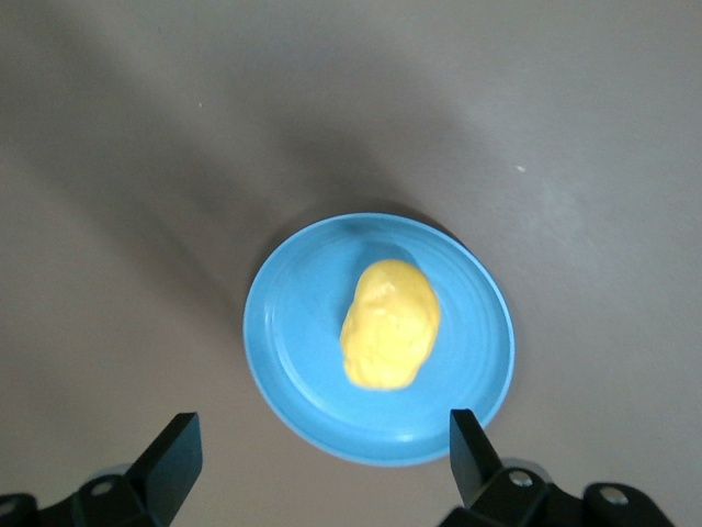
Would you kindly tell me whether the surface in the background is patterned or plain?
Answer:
It is mostly plain, with a few tiny pale specks and soft shadows.
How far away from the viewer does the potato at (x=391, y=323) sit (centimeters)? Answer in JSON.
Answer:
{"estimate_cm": 27.0}
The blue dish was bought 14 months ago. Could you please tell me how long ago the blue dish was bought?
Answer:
14 months ago
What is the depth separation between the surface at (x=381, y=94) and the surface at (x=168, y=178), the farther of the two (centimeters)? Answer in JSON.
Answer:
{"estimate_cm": 5.0}
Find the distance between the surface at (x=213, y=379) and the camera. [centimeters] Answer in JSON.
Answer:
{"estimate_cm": 37.2}
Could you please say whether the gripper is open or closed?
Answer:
The gripper is open, with its two fingers spread well apart.
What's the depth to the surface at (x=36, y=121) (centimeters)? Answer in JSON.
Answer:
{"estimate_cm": 34.7}
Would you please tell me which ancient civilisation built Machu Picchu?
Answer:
Machu Picchu was built by the Inca civilisation.
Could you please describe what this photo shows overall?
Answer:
The photo looks down on a plain greyish surface with a round blue dish holding a smooth, yellow, lumpy object. Two black gripper fingers reach in from the bottom corners, and soft shadows fall across the upper left of the surface.
